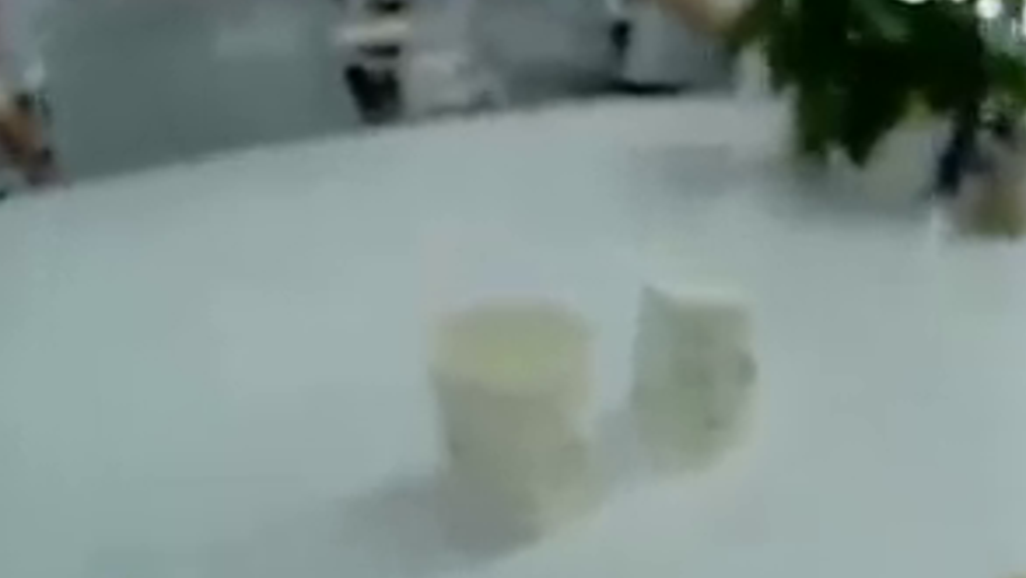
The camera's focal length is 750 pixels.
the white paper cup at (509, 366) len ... 10 cm
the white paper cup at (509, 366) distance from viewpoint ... 30 cm
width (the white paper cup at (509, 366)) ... 6 cm
